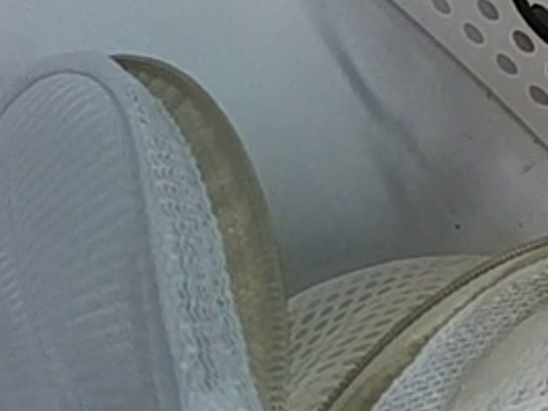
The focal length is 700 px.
> depth of the point at (68,135)
The camera is 11.9 cm from the point at (68,135).
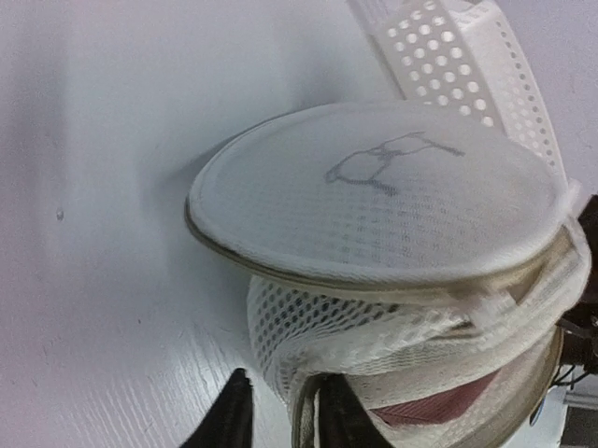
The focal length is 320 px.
> depth of the point at (491,292)
The camera is 8.2 cm from the point at (491,292).
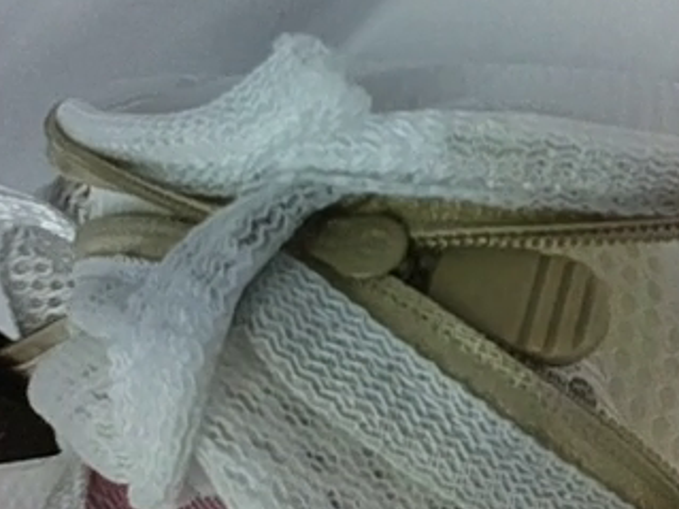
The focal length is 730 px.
> depth of the point at (337,363)
The camera is 6.8 cm from the point at (337,363).
